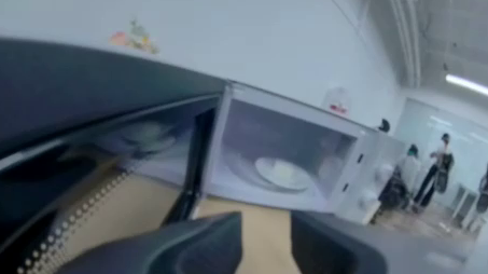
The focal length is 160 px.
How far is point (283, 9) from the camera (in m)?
1.060
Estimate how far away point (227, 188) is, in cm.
31.8
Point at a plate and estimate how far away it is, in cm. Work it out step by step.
Position in the image: (283, 173)
Edge pixels: (254, 163), (311, 185)
Size in the image = sqrt((311 - 254)**2 + (185 - 163)**2) = 61 px
Real size ~ 15.8 cm
Distance from the camera = focal length * real size / size in the image = 160 * 15.8 / 61 = 41.4 cm
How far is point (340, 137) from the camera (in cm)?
38.9
